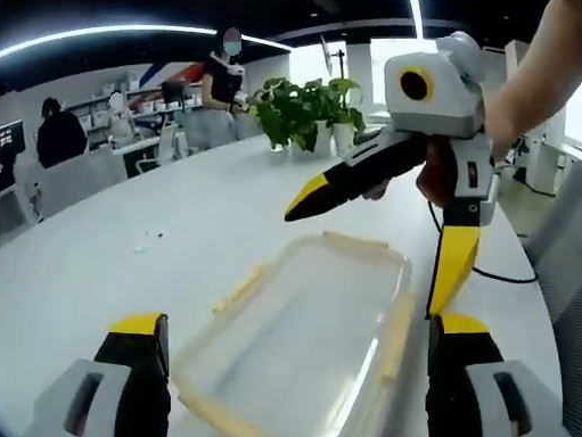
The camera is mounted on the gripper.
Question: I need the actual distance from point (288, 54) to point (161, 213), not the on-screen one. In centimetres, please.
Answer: 612.7

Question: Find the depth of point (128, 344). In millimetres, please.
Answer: 70

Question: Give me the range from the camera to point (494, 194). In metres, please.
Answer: 0.108

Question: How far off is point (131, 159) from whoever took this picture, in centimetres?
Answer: 254.7

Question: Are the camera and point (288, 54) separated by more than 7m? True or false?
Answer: false

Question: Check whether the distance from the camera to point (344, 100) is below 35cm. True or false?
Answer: false

